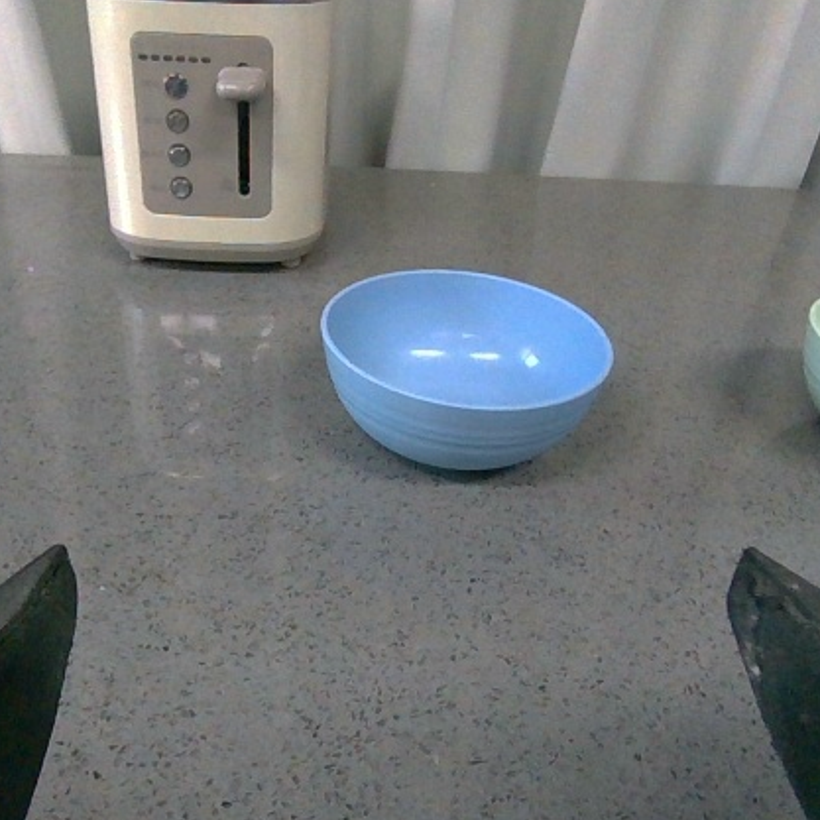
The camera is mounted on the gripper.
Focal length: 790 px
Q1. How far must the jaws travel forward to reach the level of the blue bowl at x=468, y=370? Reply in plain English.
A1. For the fingertips to be even with the blue bowl, the arm must advance 305 mm.

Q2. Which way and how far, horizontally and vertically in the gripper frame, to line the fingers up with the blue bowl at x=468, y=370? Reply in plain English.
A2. The in-plane displacement from the gripper axis to the blue bowl at x=468, y=370 amounts to 72 mm right and 126 mm down.

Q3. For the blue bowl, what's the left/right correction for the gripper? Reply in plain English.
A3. The left/right gap between the gripper fingers and the blue bowl measures 72 mm right.

